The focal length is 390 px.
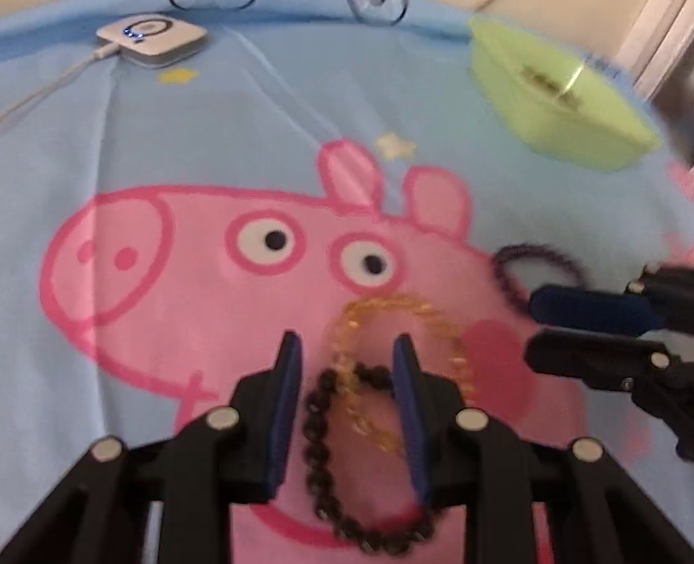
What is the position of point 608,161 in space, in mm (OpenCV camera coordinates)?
(227, -100, 270)

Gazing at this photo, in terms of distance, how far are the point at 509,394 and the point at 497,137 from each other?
7.62 inches

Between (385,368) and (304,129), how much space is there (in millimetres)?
141

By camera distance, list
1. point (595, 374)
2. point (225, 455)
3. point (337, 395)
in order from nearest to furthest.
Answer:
point (225, 455), point (595, 374), point (337, 395)

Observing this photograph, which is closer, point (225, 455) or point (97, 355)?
point (225, 455)

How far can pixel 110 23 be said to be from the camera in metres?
0.23

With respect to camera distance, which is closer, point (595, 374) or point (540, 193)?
point (595, 374)

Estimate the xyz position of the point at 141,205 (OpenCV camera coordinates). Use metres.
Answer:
(-0.094, -0.034, 0.158)

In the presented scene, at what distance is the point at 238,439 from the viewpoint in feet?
0.25

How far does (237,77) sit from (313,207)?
0.12 metres

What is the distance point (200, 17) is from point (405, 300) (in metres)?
0.28

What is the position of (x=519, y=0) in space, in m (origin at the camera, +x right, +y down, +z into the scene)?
(0.229, -0.363, 0.373)

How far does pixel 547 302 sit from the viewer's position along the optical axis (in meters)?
0.14

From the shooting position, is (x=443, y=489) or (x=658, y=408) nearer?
(x=443, y=489)

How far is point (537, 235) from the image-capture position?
0.21 meters

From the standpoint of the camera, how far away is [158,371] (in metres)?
0.12

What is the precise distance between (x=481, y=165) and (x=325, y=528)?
0.22 m

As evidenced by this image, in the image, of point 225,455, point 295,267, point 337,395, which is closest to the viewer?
point 225,455

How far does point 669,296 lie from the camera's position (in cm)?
11.8

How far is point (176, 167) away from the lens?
174 mm

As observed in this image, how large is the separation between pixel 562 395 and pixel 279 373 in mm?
134

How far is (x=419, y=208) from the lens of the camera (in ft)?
0.65

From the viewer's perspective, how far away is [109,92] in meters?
0.19
